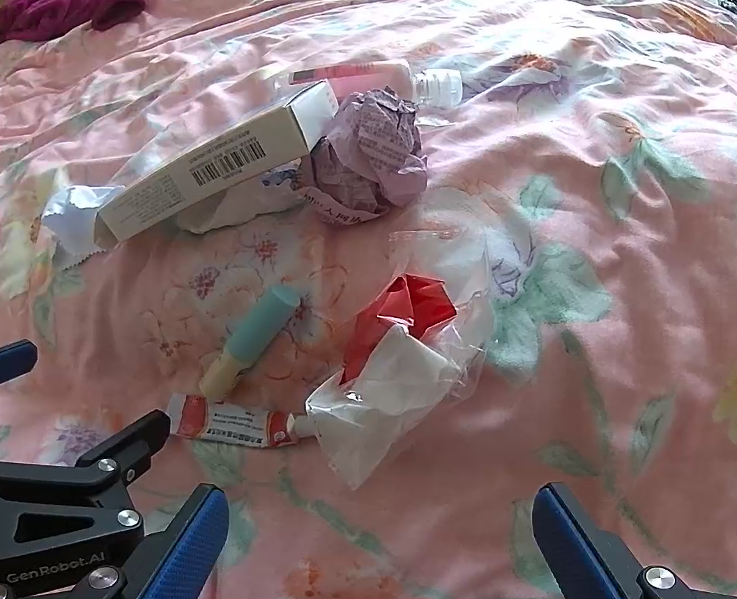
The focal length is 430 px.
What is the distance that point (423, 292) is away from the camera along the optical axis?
0.467 ft

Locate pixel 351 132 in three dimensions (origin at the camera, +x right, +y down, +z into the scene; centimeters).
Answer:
(-0.8, -7.5, 18.2)

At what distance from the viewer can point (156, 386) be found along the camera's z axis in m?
0.216

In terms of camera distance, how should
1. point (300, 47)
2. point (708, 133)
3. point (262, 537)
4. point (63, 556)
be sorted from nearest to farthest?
1. point (63, 556)
2. point (262, 537)
3. point (708, 133)
4. point (300, 47)

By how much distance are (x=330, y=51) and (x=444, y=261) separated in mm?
262

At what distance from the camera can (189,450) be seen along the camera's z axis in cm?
19.7

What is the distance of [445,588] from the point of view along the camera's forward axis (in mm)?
138

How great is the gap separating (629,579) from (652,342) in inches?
4.71

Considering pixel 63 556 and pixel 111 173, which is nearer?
pixel 63 556

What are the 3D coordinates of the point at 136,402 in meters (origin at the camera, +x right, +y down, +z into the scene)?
(-0.134, 0.054, 0.216)

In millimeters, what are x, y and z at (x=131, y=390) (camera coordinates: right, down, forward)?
(-138, 48, 218)

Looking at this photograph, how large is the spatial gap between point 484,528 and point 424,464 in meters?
0.037

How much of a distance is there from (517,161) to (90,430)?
28.3 centimetres

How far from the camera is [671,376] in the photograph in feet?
0.472

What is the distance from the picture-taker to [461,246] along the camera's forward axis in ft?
0.598

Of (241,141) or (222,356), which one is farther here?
(222,356)

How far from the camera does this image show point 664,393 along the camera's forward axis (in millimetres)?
143

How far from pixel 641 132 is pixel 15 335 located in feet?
1.438

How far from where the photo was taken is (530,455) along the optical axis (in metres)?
0.162

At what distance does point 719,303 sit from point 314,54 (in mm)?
350

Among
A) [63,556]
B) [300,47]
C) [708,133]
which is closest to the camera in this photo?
[63,556]

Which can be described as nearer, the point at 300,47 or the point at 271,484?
the point at 271,484

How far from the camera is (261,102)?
0.307 m
